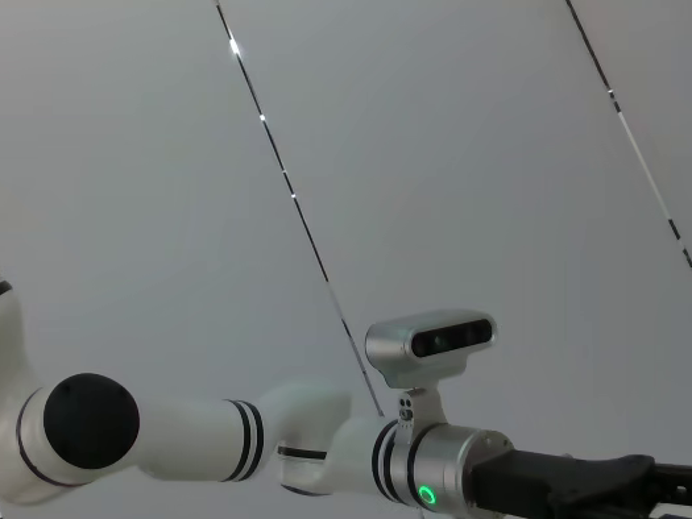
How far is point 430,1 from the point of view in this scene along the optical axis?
3.070 feet

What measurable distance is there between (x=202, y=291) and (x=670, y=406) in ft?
1.79

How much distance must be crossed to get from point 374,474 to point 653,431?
466 millimetres

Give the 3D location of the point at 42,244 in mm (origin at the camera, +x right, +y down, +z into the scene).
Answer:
(-343, -17, 906)

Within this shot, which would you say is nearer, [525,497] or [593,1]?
[525,497]

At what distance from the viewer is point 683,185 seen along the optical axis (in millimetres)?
902

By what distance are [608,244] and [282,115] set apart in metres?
0.41

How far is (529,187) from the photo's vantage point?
929 mm

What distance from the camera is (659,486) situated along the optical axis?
0.50 meters

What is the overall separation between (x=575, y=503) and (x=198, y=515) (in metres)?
0.54

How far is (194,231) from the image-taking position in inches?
36.11

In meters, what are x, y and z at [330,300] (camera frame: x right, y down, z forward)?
(-0.018, 0.048, 0.918)

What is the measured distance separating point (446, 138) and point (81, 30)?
44.0 cm

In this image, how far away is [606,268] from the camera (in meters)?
0.93

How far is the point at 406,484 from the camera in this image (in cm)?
56.7

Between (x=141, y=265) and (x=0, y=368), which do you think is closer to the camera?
(x=0, y=368)

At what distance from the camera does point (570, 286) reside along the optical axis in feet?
3.04

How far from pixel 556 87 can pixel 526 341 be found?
0.978ft

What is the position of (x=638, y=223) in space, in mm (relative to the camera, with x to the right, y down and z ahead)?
(337, -42, 925)

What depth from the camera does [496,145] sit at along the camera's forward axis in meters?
0.93

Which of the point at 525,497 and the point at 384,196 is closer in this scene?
the point at 525,497
